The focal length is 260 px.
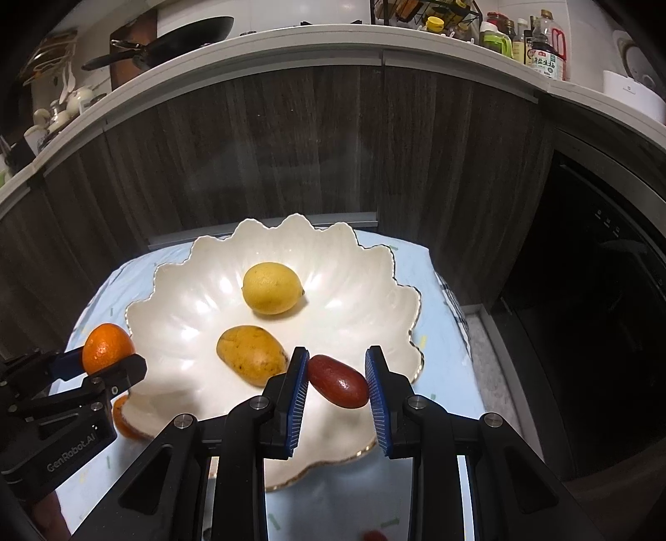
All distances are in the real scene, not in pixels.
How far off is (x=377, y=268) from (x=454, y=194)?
383mm

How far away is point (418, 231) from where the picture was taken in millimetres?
572

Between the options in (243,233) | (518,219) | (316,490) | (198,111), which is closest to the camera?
(316,490)

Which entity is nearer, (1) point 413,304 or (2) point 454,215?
(1) point 413,304

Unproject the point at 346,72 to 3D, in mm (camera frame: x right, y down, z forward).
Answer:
(17, -365, 324)

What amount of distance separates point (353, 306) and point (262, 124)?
0.369 meters

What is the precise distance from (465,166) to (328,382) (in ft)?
1.748

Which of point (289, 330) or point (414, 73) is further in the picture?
point (414, 73)

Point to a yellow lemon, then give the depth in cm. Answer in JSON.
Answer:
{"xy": [273, 288], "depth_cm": 24.3}

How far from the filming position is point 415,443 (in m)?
0.060

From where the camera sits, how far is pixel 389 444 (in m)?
0.062

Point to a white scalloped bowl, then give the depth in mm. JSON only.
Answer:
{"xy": [187, 291], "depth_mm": 269}

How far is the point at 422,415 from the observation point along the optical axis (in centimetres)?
6.7

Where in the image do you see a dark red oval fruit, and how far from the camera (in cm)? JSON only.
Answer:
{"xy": [338, 381], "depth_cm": 10.4}

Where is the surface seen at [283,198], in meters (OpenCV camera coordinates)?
(-0.109, -0.182, 0.501)

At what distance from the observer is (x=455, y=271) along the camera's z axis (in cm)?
67.0

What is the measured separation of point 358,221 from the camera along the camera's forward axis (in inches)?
21.40

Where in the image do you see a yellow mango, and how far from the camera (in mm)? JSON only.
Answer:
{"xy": [252, 355], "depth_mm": 203}

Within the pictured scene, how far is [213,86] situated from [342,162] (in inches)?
11.60

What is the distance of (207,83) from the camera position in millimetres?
306

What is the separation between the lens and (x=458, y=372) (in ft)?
0.700
